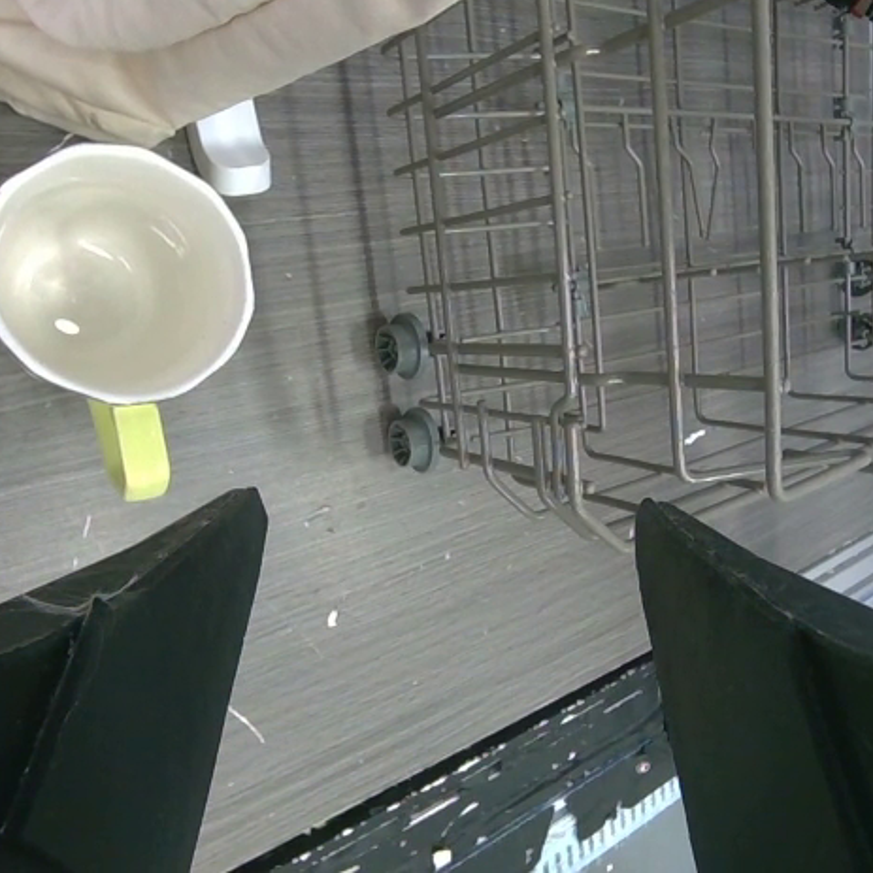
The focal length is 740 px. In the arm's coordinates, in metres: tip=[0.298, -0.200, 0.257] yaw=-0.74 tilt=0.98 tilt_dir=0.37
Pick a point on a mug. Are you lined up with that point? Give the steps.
Mug: pixel (112, 259)
Going straight down, the gripper lands at: (170, 436)
Gap right in the picture ~ -0.028 m
Gap up in the picture ~ 0.079 m
Picture right, in the arm's axes = (cos(yaw), sin(yaw)) = (cos(-0.74), sin(-0.74)) = (0.738, -0.674)
Picture up, in the arm's axes = (-sin(yaw), cos(yaw)) = (0.674, 0.738)
Move = gap right * picture right + gap up * picture up = -0.028 * (0.738, -0.674) + 0.079 * (0.674, 0.738) = (0.033, 0.077) m
Target = tip + move = (0.298, -0.200) + (0.033, 0.077) = (0.331, -0.123) m
Distance to move = sqrt(0.033**2 + 0.077**2) = 0.084 m
Lined up (within 0.02 m)? 0.084 >= 0.02, so no
